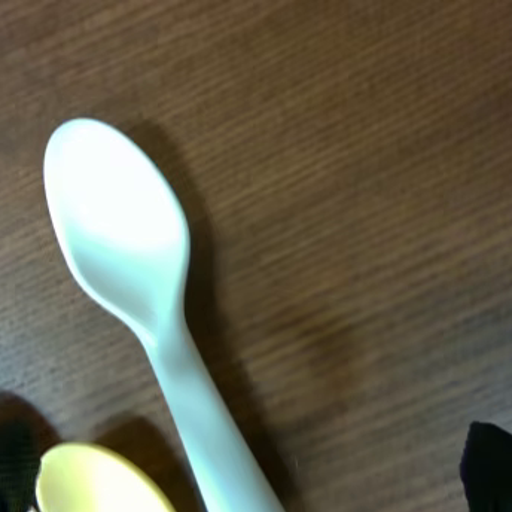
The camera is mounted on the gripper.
Suppose two grippers wait at opposite side edges of the image. Which one, right or left, has the shorter reach to the white spoon at (119, 221)?
left
After the wrist spins the camera 180 degrees about its viewing axis, where does the white spoon at (119, 221) appear, left or right?
right
An arrow in the image starts at the white utensil handle at (244, 508) and ends at the yellow spoon at (101, 499). Ignoring vertical movement, which way does it point, right or left?
left
Tapping the yellow spoon at (101, 499) on its left edge sends it which way, away from the centre or toward the centre of the image?
toward the centre
A scanner reads this picture one horizontal line at a time, beginning with the bottom line. Which of the white spoon at (119, 221) or the yellow spoon at (101, 499) does it reach first?
the yellow spoon
